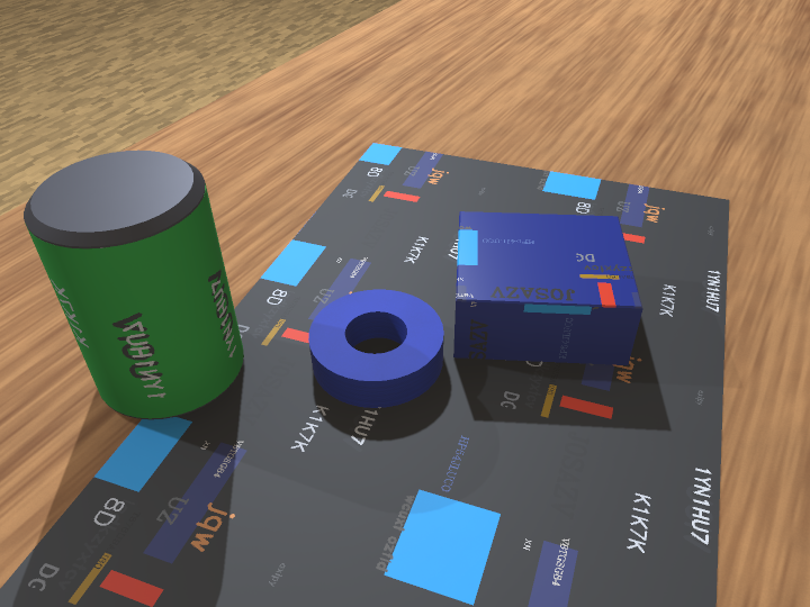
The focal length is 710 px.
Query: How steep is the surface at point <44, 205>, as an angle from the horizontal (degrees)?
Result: Roughly 0°
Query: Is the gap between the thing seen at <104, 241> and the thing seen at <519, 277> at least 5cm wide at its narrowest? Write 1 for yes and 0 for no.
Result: 1
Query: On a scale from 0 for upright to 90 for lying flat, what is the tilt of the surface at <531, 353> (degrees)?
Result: Roughly 0°
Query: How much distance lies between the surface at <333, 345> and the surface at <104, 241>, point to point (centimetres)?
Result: Roughly 12cm
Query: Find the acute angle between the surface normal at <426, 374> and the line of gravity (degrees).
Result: Roughly 90°
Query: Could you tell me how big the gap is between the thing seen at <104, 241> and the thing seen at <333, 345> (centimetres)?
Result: Roughly 4cm
